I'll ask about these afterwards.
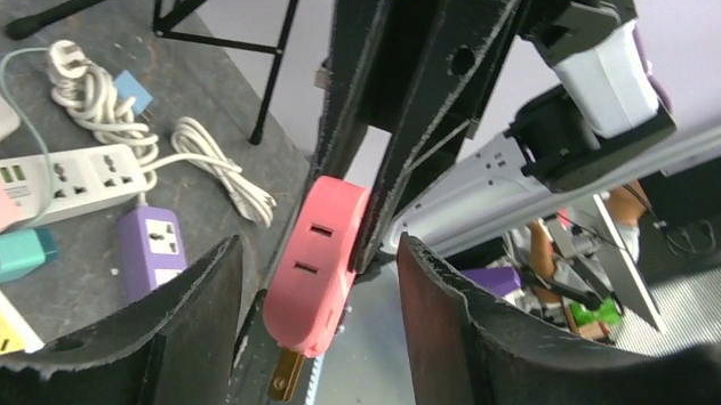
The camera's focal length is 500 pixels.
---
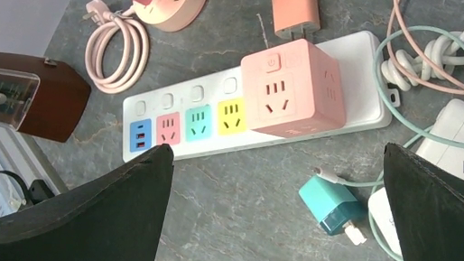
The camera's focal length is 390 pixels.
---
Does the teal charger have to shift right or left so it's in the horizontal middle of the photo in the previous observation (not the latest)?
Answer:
Right
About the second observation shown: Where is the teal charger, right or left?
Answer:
Right
